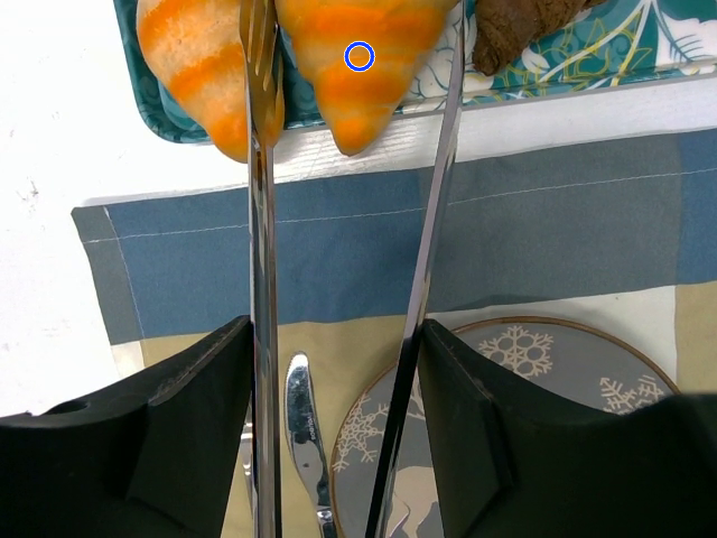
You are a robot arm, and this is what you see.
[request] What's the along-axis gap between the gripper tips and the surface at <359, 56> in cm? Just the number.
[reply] 11.0
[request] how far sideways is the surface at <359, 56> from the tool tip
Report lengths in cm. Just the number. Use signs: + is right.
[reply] 0.7
